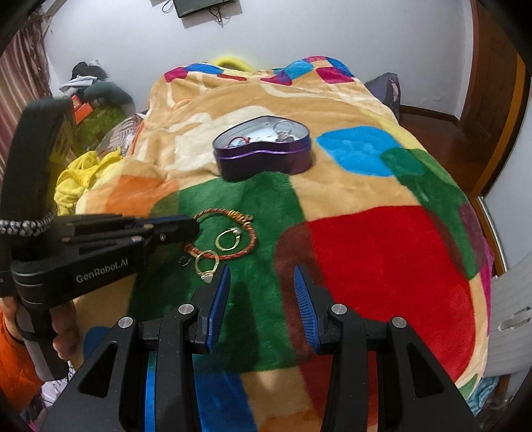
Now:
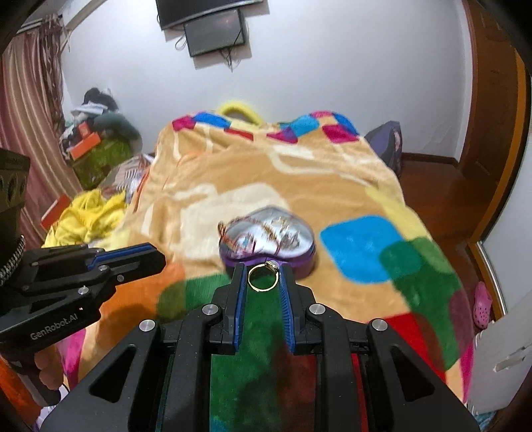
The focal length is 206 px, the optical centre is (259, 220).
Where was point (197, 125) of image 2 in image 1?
[189, 73]
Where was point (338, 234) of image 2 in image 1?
[334, 139]
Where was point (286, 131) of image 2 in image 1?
[280, 75]
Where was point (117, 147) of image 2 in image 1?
[109, 114]
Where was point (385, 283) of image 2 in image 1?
[389, 177]
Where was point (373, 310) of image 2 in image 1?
[379, 197]
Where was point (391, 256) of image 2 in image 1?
[391, 158]
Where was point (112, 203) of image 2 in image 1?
[108, 157]
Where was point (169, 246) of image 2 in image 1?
[164, 168]
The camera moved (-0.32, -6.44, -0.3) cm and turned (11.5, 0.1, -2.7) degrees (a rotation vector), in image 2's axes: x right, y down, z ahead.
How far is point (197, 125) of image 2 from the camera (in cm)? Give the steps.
Match in image 1: (189, 73)
Lens distortion: too large to triangulate
Depth by eye ≈ 62.9 cm
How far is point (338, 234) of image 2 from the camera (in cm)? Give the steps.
Match in image 1: (334, 139)
Lens distortion: too large to triangulate
Depth by eye ≈ 23.7 cm
